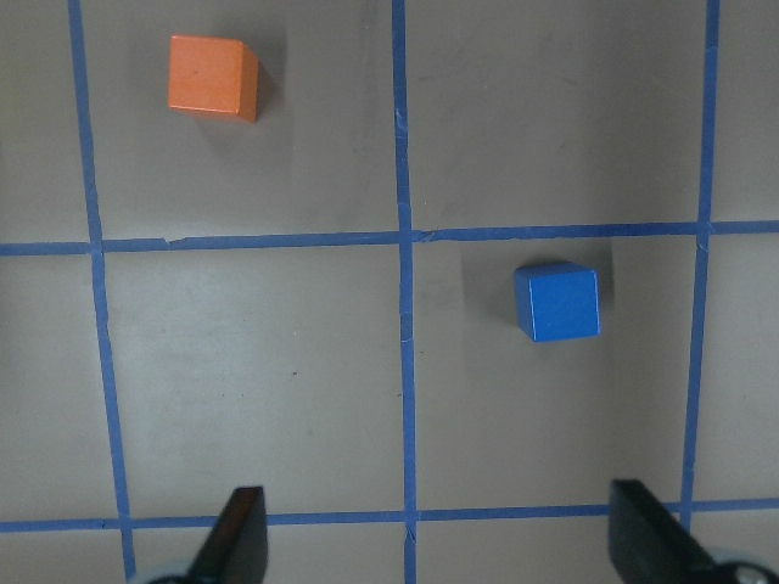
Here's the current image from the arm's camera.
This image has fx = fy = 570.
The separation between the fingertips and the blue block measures 0.271 m.
